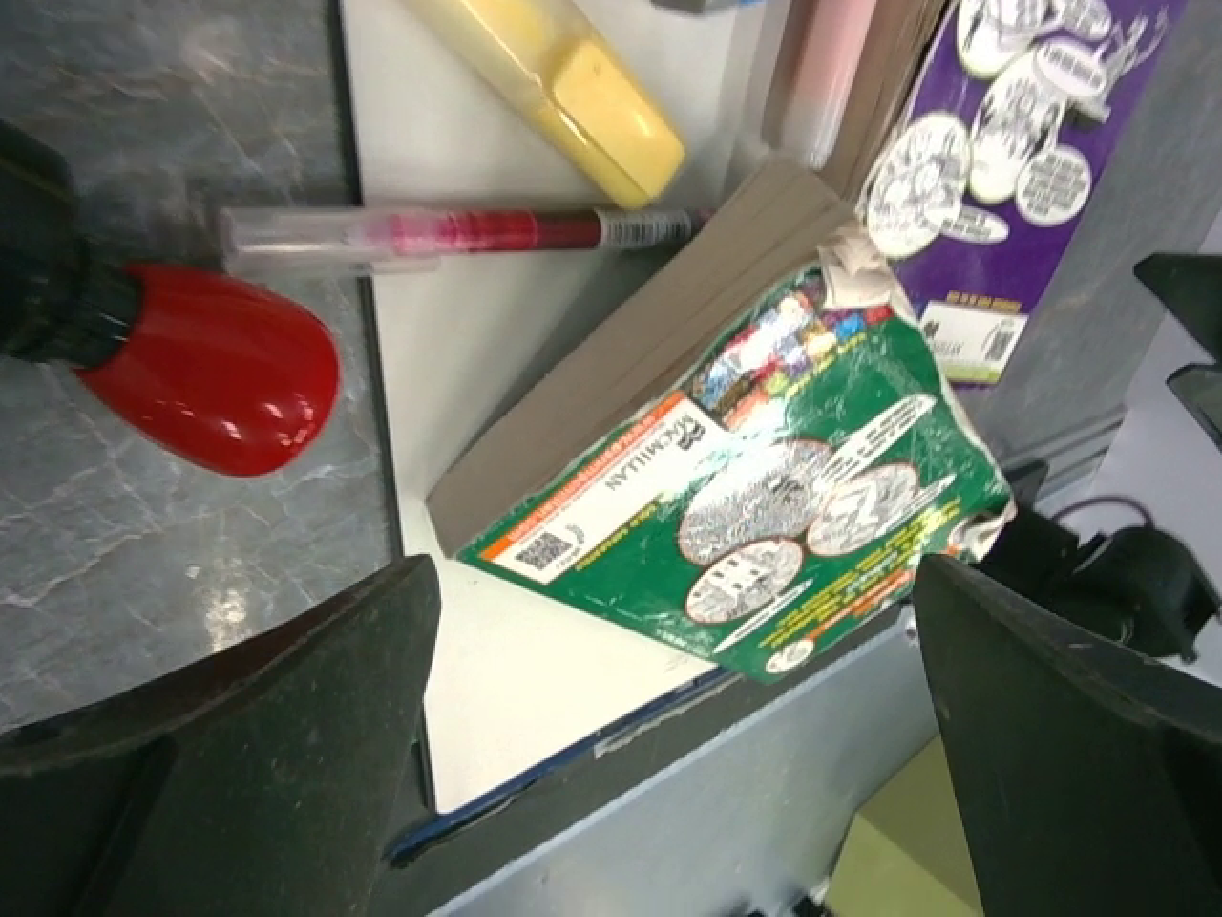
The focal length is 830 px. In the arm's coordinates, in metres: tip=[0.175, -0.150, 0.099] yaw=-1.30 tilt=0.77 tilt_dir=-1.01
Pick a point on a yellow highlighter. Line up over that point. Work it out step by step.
Yellow highlighter: pixel (527, 42)
Going straight down, the gripper lands at: (423, 369)
Gap right in the image ≈ 0.028 m
Gap up in the image ≈ 0.071 m
Image right, in the arm's axes = (cos(yaw), sin(yaw)) = (cos(-1.30), sin(-1.30)) = (0.267, -0.964)
Image up, in the arm's axes = (-sin(yaw), cos(yaw)) = (0.964, 0.267)
Move = gap right * image right + gap up * image up = 0.028 * (0.267, -0.964) + 0.071 * (0.964, 0.267) = (0.076, -0.008) m
Target = tip + move = (0.175, -0.150) + (0.076, -0.008) = (0.251, -0.158) m
Distance to move = sqrt(0.076^2 + (-0.008)^2) = 0.076 m
Lined up already (within 0.02 m)? 0.076 >= 0.02, so no
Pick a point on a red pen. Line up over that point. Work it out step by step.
Red pen: pixel (348, 239)
Going straight down, the gripper lands at: (423, 369)
Gap right in the image ≈ -0.013 m
Gap up in the image ≈ 0.041 m
Image right, in the arm's axes = (cos(yaw), sin(yaw)) = (cos(-1.30), sin(-1.30)) = (0.267, -0.964)
Image up, in the arm's axes = (-sin(yaw), cos(yaw)) = (0.964, 0.267)
Move = gap right * image right + gap up * image up = -0.013 * (0.267, -0.964) + 0.041 * (0.964, 0.267) = (0.036, 0.023) m
Target = tip + move = (0.175, -0.150) + (0.036, 0.023) = (0.211, -0.127) m
Distance to move = sqrt(0.036^2 + 0.023^2) = 0.043 m
Lined up already (within 0.02 m)? 0.043 >= 0.02, so no
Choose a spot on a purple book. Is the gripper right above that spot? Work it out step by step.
Purple book: pixel (1039, 65)
Going straight down, the gripper lands at: (423, 369)
Gap right in the image ≈ 0.189 m
Gap up in the image ≈ 0.044 m
Image right, in the arm's axes = (cos(yaw), sin(yaw)) = (cos(-1.30), sin(-1.30)) = (0.267, -0.964)
Image up, in the arm's axes = (-sin(yaw), cos(yaw)) = (0.964, 0.267)
Move = gap right * image right + gap up * image up = 0.189 * (0.267, -0.964) + 0.044 * (0.964, 0.267) = (0.093, -0.170) m
Target = tip + move = (0.175, -0.150) + (0.093, -0.170) = (0.268, -0.320) m
Distance to move = sqrt(0.093^2 + (-0.170)^2) = 0.194 m
Lined up (within 0.02 m)? 0.194 >= 0.02, so no
